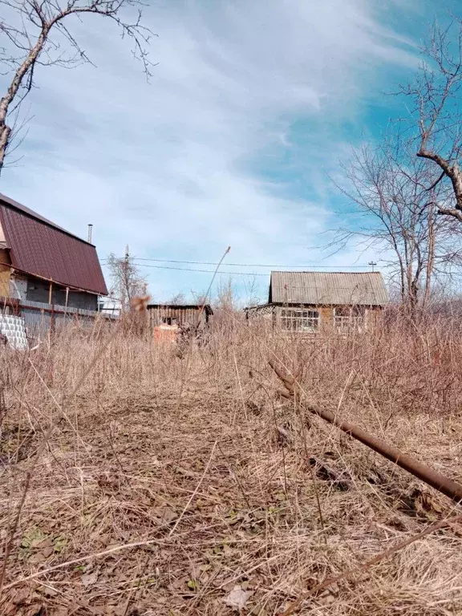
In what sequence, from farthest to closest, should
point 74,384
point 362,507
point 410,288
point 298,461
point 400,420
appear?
point 410,288 → point 74,384 → point 400,420 → point 298,461 → point 362,507

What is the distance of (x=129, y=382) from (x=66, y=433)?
238cm

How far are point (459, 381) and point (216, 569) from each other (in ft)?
12.3

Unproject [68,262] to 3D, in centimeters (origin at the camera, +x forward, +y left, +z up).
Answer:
(2234, 920, 257)

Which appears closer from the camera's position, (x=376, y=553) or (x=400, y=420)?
(x=376, y=553)

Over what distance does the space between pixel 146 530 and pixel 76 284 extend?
2221 centimetres

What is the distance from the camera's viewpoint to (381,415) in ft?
11.8

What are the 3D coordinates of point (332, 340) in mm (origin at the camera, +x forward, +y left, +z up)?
(4875, -1254, -402)

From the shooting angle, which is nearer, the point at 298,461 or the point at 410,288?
the point at 298,461

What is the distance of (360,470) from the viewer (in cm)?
249

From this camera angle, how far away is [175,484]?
95.1 inches

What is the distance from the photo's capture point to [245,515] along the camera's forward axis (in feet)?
6.71

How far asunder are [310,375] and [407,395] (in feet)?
3.30

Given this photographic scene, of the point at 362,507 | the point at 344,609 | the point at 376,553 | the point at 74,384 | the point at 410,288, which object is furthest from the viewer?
the point at 410,288

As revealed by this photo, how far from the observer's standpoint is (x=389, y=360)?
163 inches

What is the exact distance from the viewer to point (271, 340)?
4.66 m

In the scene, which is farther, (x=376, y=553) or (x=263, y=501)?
(x=263, y=501)

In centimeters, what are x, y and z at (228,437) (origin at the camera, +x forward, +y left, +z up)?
(327, 2, -107)

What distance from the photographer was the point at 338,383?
12.9ft

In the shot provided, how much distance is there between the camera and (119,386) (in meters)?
5.50

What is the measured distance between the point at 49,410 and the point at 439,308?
668cm

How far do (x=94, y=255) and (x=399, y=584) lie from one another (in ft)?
87.6

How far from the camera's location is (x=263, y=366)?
4.44 metres
